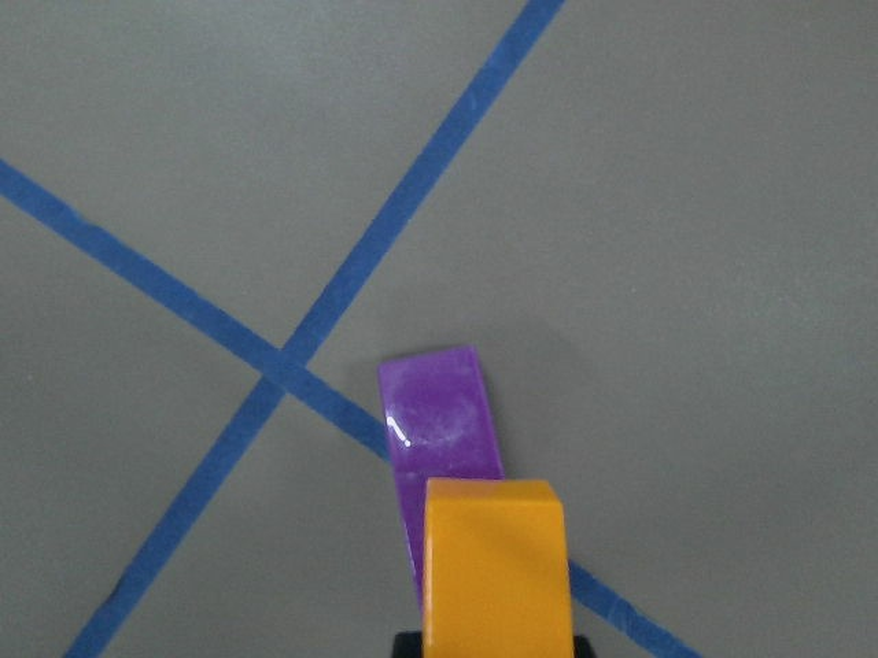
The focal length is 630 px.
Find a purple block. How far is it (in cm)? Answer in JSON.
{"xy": [436, 414], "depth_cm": 18.5}
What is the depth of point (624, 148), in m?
0.209
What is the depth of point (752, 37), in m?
0.208
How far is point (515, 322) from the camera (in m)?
0.210
